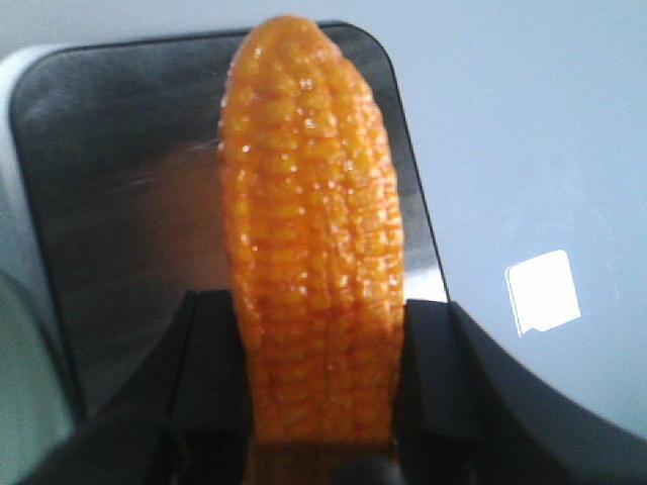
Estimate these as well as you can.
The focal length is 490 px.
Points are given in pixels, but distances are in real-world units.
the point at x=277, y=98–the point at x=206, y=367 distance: 2.0 in.
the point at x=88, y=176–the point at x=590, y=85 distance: 11.7 in.
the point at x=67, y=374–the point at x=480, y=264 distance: 7.8 in.
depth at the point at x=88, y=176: 5.9 in.
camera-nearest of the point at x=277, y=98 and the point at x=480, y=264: The point at x=277, y=98.
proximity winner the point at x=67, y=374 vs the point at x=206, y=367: The point at x=206, y=367.
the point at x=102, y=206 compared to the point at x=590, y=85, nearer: The point at x=102, y=206.
